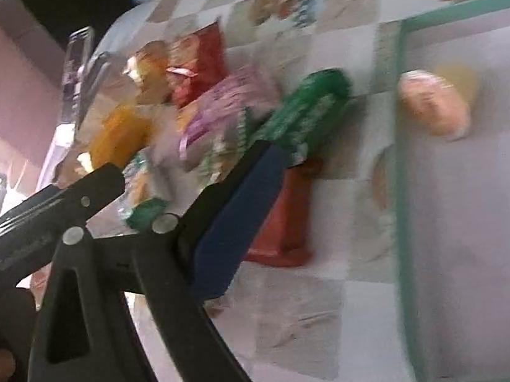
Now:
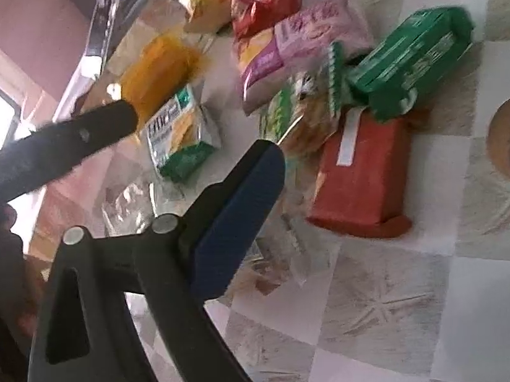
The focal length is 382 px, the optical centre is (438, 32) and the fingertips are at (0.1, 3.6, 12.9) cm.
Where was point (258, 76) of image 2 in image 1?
[191, 140]
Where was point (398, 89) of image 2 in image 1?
[289, 145]
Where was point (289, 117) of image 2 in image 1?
[212, 173]
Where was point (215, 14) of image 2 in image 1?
[159, 87]
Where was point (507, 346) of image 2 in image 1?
[394, 356]
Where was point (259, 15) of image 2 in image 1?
[193, 86]
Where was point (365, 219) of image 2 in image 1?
[270, 253]
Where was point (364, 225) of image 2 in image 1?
[272, 257]
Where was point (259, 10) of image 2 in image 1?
[192, 81]
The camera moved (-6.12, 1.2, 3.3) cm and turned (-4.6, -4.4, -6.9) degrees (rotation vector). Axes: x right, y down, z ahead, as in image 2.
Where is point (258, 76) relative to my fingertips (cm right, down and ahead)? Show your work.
Match in image 1: (191, 140)
Lens distortion: too large to triangulate
Depth by eye ≈ 22.1 cm
Right of the camera ≈ -11.4 cm
Down from the camera ≈ 2.8 cm
From the fingertips = (right, down, depth) - fingertips = (-11.4, 2.8, 22.1) - (0.1, 3.6, 12.9) = (-11.5, -0.8, 9.2) cm
If I closed now, would that point be between the fingertips? no
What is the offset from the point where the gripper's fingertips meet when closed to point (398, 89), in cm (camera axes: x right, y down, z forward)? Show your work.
Match in image 1: (289, 145)
Lens distortion: too large to triangulate
Depth by eye ≈ 19.3 cm
Right of the camera = (x - centre x) · depth / focal length = (398 - 438) · 19.3 / 382 = -2.0 cm
Down from the camera = (y - centre y) · depth / focal length = (89 - 32) · 19.3 / 382 = 2.9 cm
From the fingertips = (right, down, depth) - fingertips = (-2.0, 2.9, 19.3) - (0.1, 3.6, 12.9) = (-2.1, -0.7, 6.4) cm
If I closed now, would that point be between the fingertips? no
